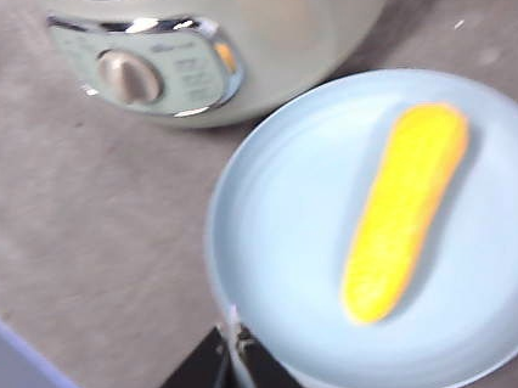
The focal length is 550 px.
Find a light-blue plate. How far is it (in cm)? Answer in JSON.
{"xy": [294, 212], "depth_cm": 34.9}
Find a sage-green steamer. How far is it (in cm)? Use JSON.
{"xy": [198, 16], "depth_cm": 29.1}
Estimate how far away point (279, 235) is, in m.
0.35
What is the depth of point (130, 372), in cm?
33.8
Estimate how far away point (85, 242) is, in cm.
38.9
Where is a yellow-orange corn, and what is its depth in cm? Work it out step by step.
Location: (404, 212)
Edge pixels: (350, 320), (444, 104)
Apparent size = √((444 - 350)² + (320 - 104)²) = 236 px
Real size ≈ 13.4 cm
Depth = focal length · real size / apparent size = 550 · 13.4 / 236 = 31.2 cm
